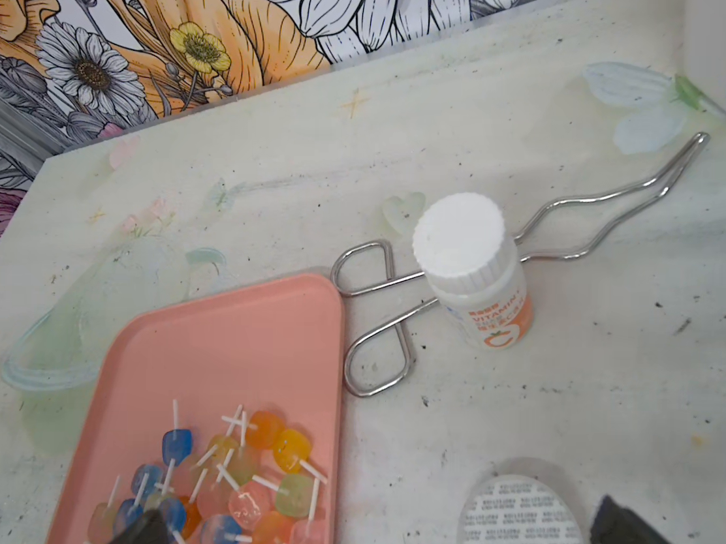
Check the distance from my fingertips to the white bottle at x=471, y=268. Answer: Roughly 10.8 cm.
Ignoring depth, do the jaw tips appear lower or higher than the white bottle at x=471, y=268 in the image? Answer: Lower.
